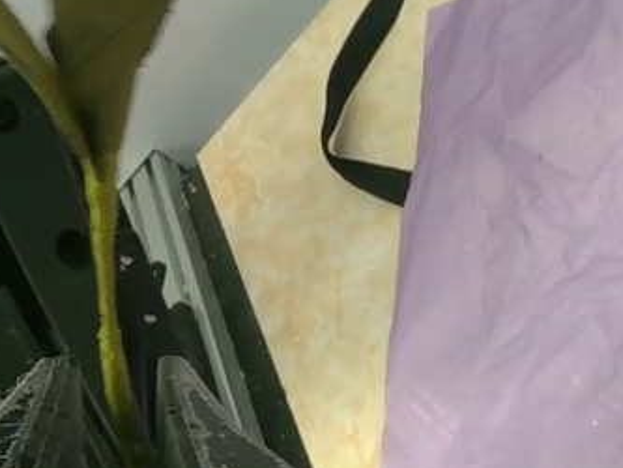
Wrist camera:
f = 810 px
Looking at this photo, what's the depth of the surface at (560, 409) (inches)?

Estimated at 15.9in.

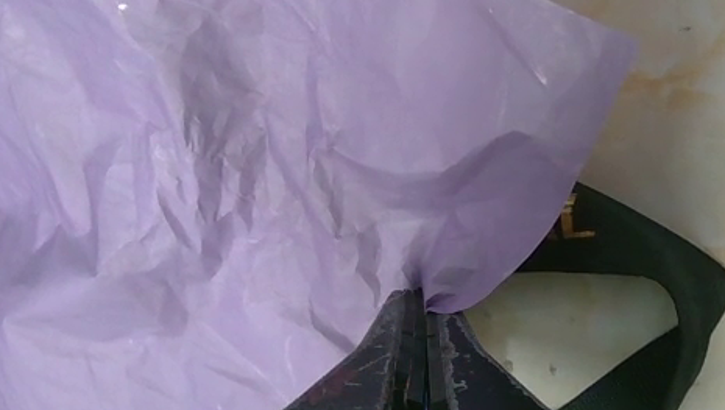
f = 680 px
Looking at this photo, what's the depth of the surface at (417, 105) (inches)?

Estimated at 5.2in.

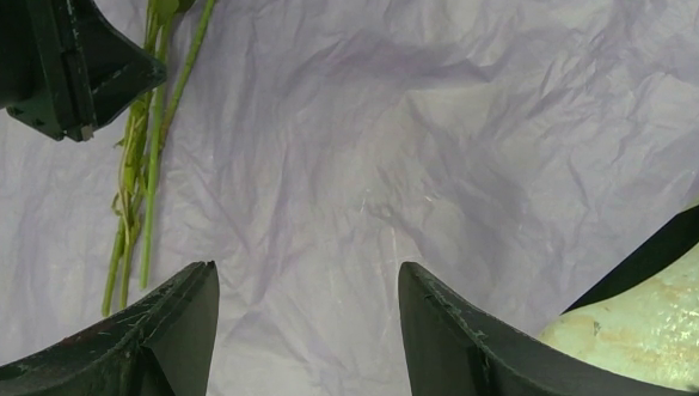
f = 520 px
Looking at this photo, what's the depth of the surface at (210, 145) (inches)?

Estimated at 13.9in.

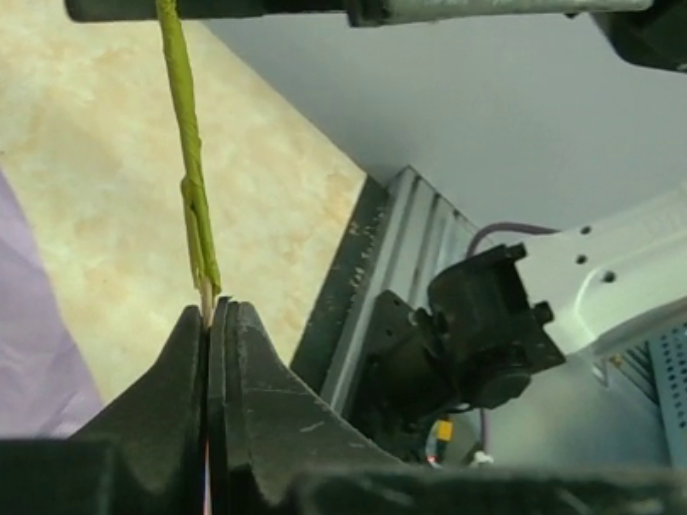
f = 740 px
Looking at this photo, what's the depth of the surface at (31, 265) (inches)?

Estimated at 16.1in.

